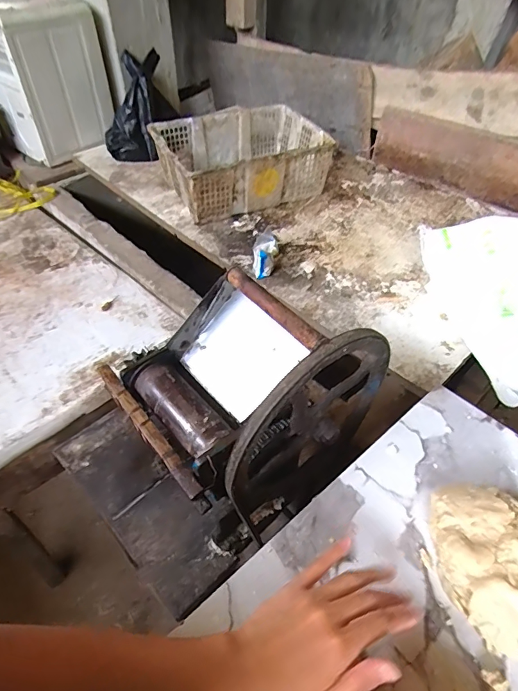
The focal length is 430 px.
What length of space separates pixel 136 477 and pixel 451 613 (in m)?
0.493

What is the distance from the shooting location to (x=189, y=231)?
1202mm

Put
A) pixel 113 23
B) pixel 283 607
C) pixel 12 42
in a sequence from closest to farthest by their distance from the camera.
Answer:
1. pixel 283 607
2. pixel 12 42
3. pixel 113 23

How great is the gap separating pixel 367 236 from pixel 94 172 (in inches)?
36.35

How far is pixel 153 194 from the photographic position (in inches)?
52.68

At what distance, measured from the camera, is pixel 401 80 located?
1307 millimetres

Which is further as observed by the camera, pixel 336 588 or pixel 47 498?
pixel 47 498

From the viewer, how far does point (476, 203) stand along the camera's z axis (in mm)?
1323

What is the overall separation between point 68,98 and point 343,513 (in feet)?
6.028

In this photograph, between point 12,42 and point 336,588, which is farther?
point 12,42

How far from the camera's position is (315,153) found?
1.230 metres

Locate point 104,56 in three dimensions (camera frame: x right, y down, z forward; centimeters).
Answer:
(-55.3, -103.1, 151.9)

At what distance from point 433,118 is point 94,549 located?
167.6 cm

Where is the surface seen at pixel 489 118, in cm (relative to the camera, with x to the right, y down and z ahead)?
(67.0, -65.9, 123.7)

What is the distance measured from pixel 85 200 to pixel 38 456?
96.5cm

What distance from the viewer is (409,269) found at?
3.566ft

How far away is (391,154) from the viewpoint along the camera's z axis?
146.0cm

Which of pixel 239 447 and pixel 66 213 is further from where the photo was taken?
pixel 66 213

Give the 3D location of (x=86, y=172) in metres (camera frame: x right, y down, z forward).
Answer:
(-0.589, -0.593, 1.455)

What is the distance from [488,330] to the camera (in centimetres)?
87.4

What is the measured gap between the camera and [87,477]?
0.703 metres

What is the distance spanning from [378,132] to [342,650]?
156.0cm

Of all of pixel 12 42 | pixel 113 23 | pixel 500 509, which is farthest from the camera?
pixel 113 23
